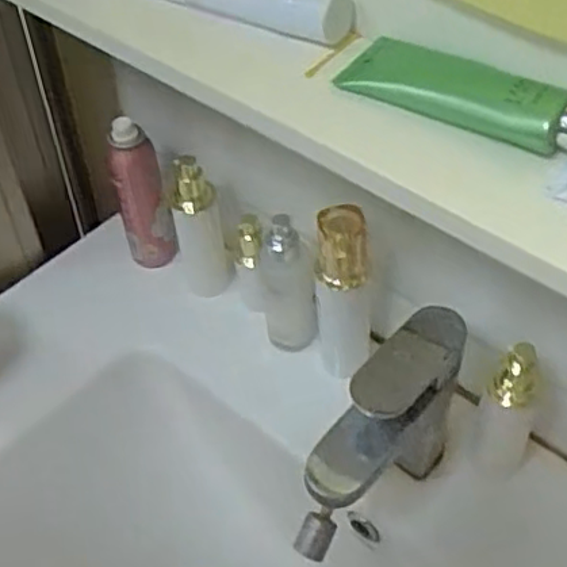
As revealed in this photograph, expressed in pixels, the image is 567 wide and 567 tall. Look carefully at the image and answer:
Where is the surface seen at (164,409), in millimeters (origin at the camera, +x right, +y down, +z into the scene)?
(-106, 112, 721)

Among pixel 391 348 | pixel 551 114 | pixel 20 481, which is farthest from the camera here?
pixel 20 481

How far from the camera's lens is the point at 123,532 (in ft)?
2.413

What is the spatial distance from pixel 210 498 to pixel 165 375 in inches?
4.91

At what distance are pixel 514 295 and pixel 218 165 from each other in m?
0.302

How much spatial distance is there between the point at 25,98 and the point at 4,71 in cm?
3.5

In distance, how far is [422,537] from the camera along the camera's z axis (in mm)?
650

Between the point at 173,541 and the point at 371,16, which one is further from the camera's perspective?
the point at 173,541

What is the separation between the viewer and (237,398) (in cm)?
75.0

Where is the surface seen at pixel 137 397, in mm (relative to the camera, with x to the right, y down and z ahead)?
(-128, 100, 714)

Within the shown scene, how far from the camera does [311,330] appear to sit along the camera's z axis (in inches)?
27.84

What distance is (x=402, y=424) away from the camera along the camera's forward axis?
527mm

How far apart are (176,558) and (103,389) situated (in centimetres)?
17.2

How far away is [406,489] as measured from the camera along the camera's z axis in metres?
0.636

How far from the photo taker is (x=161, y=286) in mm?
786

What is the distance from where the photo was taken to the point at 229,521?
746 millimetres

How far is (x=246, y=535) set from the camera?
74.9cm

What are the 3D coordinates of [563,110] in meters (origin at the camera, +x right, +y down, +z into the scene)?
(0.147, -0.091, 0.398)

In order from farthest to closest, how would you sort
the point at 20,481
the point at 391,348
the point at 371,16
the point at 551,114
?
the point at 20,481 → the point at 391,348 → the point at 371,16 → the point at 551,114

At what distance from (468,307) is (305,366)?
173 mm

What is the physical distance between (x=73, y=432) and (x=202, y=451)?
11.4cm

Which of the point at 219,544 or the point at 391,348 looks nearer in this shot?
the point at 391,348
